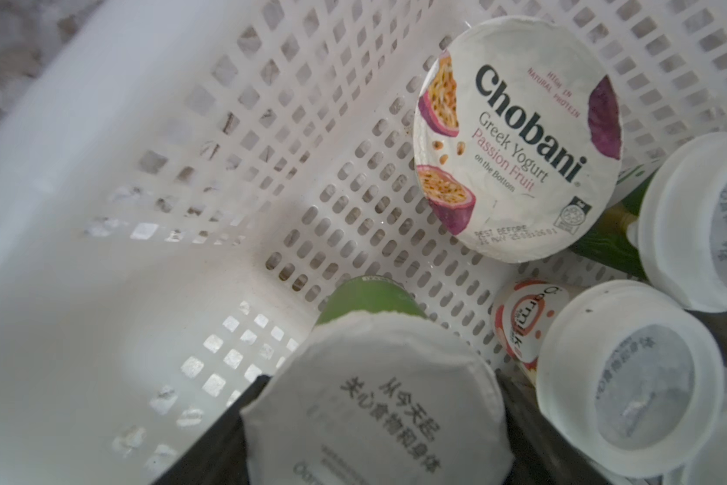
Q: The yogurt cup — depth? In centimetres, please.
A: 7.0
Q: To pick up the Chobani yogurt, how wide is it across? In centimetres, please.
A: 9.0
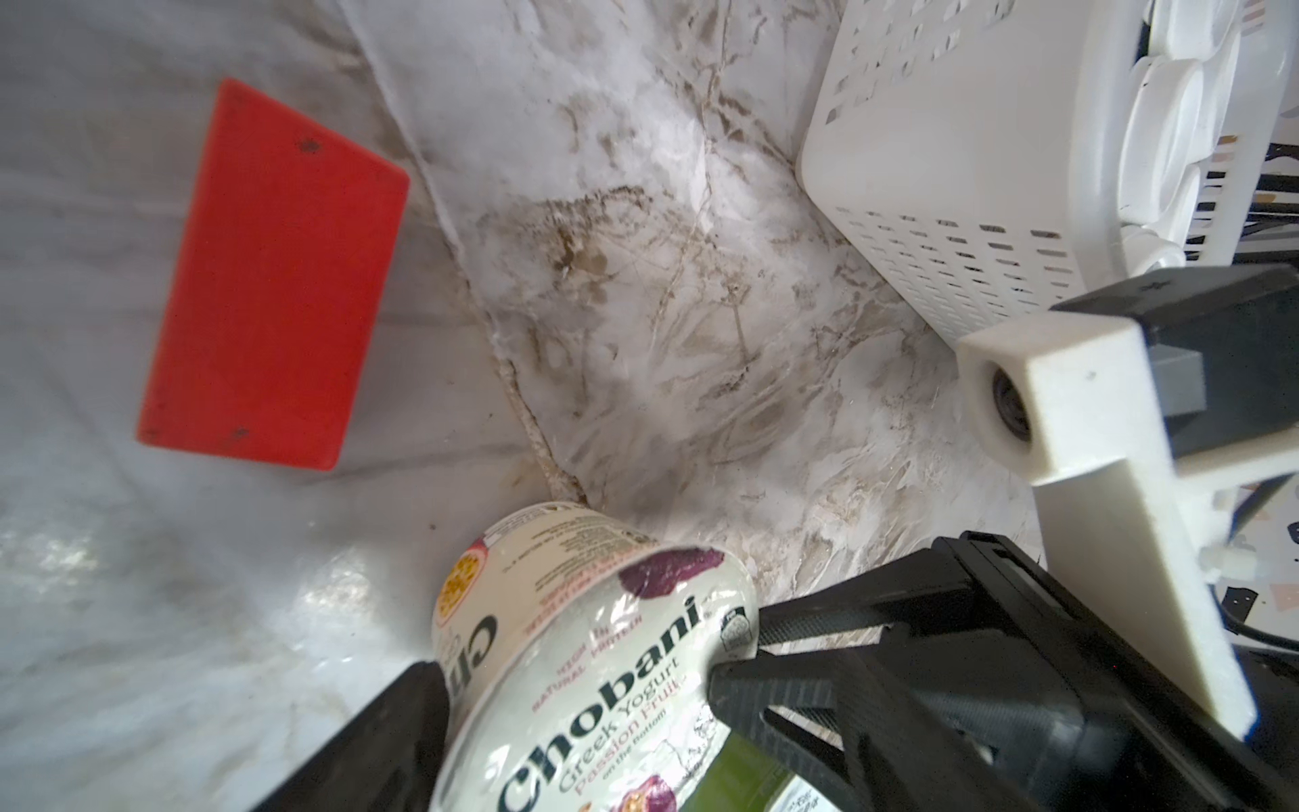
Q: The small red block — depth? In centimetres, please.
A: 7.8
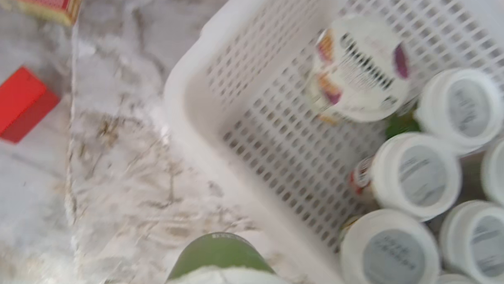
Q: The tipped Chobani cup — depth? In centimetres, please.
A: 25.4
